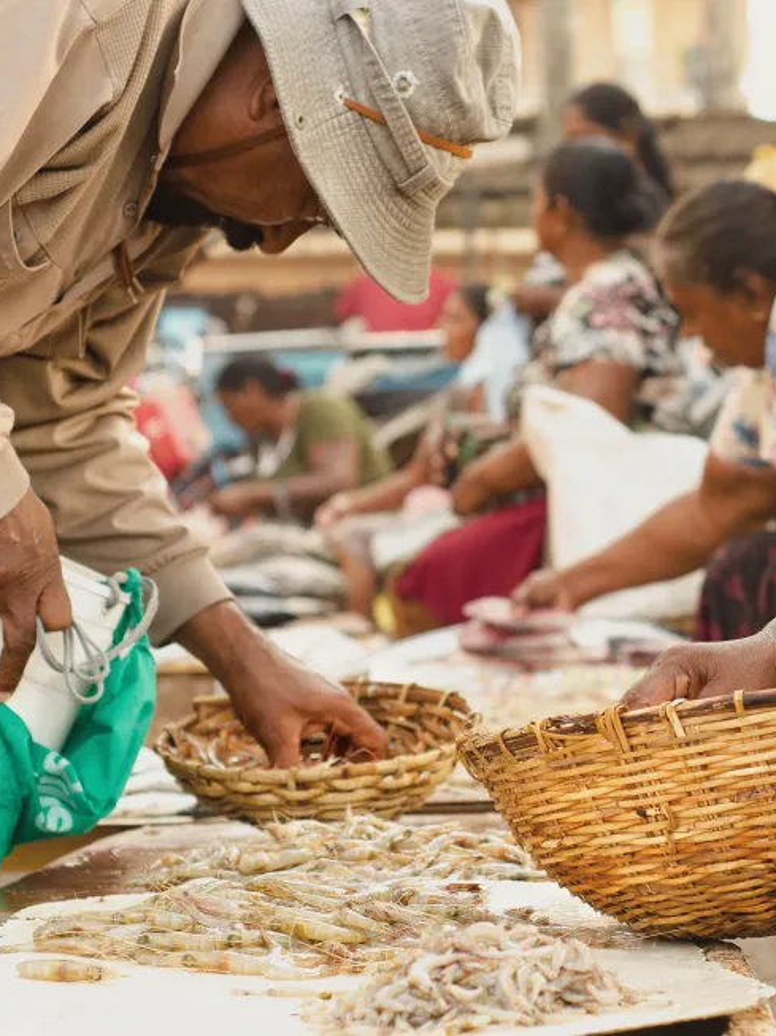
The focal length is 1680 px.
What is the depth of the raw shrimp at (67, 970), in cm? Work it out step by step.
Opposite edges: (16, 970), (116, 973)
True span ≈ 10.8 cm
Span in the image = √((116 − 16)² + (973 − 970)²) = 100 px
Distance = focal length × true span / span in the image = 1680 × 10.8 / 100 = 181.4 cm
